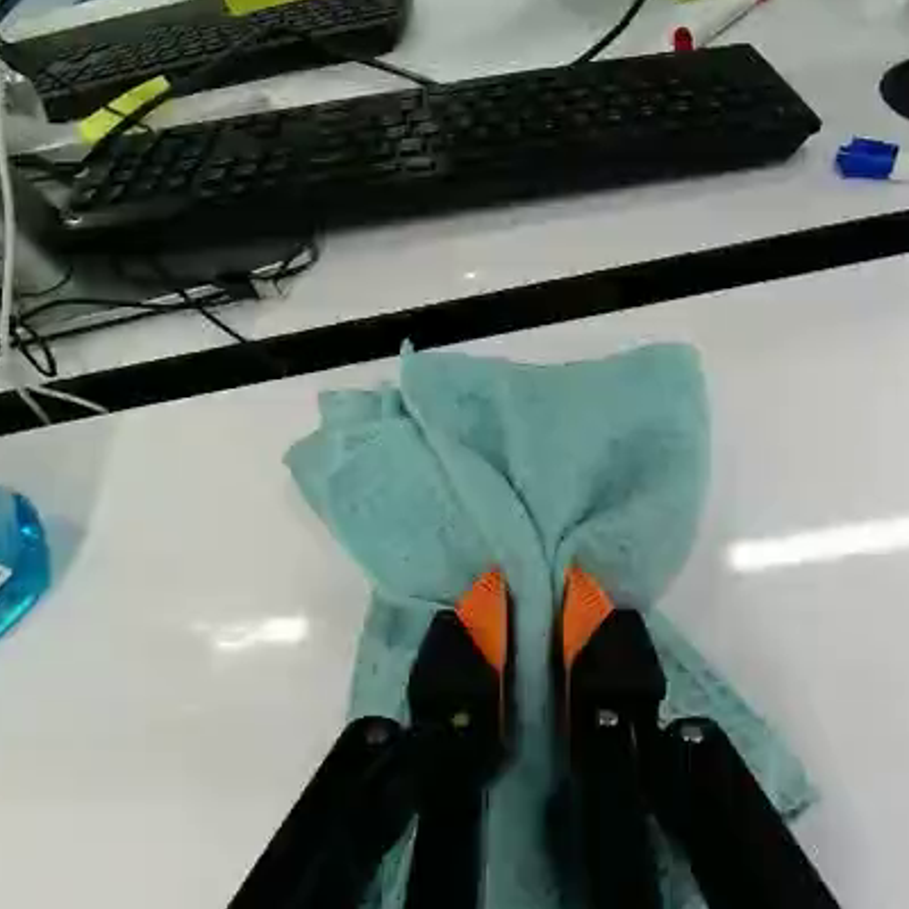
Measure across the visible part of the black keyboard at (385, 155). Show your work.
Actual span ≈ 42.7 cm
Opposite edges: (69, 202), (797, 96)
Apparent span = √((797 - 69)² + (202 - 96)²) = 736 px
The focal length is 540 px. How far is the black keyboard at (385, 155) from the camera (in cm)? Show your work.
Depth = focal length · actual span / apparent span = 540 · 42.7 / 736 = 31.3 cm
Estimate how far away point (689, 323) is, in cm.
27.3
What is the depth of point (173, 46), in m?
0.448
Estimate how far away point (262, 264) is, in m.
0.307
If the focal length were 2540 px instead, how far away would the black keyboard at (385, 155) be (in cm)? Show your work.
Depth = focal length · actual span / apparent span = 2540 · 42.7 / 736 = 147.4 cm
